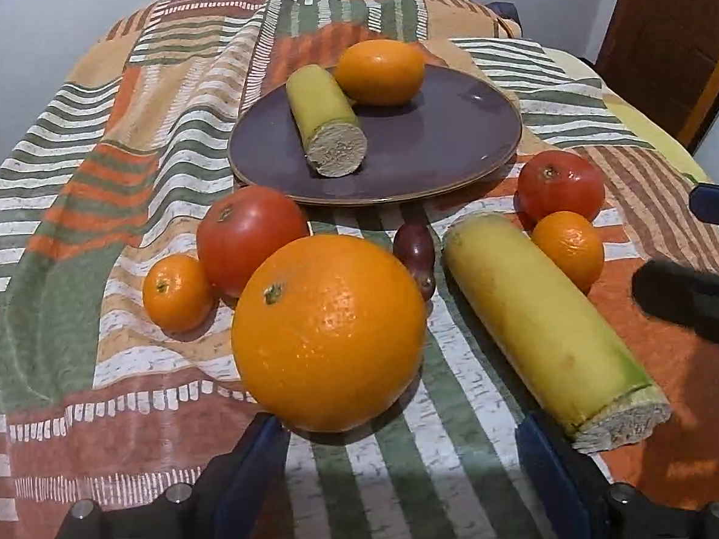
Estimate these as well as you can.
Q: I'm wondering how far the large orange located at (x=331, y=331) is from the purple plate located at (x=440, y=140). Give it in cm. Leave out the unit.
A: 17.5
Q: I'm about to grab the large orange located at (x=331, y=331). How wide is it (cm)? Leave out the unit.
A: 6.1
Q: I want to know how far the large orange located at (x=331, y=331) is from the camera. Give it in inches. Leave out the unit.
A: 3.9
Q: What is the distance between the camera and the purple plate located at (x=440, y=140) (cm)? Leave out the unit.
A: 22.1
